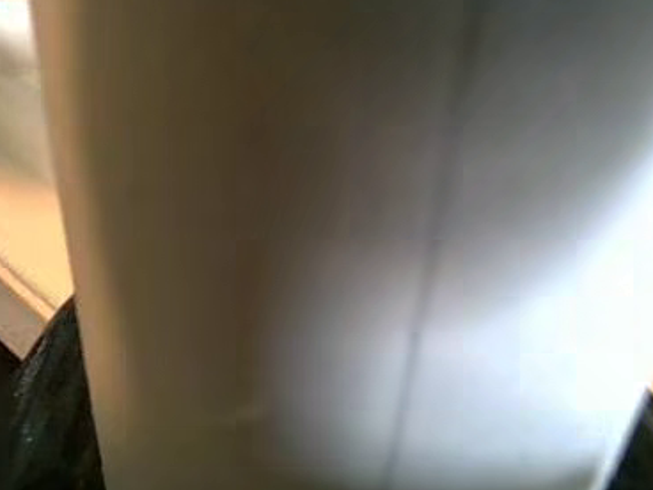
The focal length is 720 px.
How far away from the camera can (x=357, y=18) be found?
0.04 meters

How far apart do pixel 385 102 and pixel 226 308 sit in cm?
2.0

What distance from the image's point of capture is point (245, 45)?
0.04 m

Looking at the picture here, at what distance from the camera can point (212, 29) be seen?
45 mm

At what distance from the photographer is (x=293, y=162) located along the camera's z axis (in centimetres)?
4.8

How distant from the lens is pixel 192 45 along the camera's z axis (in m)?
0.04

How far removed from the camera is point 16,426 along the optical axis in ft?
0.20

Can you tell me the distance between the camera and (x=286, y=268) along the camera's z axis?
0.05m

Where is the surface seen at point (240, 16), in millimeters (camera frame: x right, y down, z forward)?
(-6, -15, 44)

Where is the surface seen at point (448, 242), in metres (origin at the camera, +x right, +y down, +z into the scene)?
(0.008, 0.000, 0.052)

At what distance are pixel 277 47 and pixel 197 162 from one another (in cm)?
1.0

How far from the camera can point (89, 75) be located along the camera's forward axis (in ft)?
0.16

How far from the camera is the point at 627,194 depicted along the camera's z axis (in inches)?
2.10

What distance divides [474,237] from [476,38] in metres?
0.01

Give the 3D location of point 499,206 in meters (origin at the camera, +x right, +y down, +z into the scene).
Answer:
(0.012, -0.003, 0.051)
